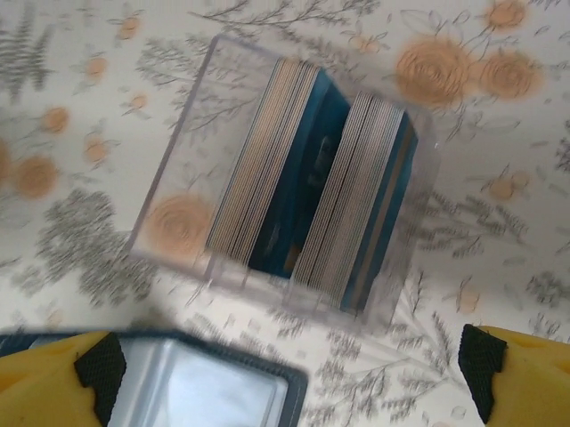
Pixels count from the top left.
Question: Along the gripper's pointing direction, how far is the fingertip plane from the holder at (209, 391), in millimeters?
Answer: 58

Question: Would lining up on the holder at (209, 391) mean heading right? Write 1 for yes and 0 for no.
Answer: 0

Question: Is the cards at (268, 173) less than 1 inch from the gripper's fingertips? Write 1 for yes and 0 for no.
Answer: 0

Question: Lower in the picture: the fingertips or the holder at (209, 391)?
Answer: the holder at (209, 391)

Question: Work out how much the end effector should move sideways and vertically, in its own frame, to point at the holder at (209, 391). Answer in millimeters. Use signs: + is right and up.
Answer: (-43, -94)

